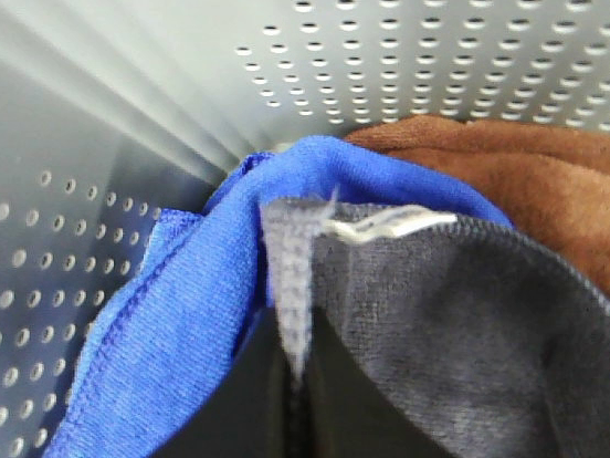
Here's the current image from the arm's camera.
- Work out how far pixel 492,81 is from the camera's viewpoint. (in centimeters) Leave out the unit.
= 15.4
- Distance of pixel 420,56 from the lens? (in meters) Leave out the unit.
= 0.145
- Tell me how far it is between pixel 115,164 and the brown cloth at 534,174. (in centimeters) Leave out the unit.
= 12.8
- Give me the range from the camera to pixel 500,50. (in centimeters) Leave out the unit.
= 13.7
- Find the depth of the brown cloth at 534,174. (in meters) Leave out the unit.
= 0.173
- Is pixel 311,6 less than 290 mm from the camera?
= Yes
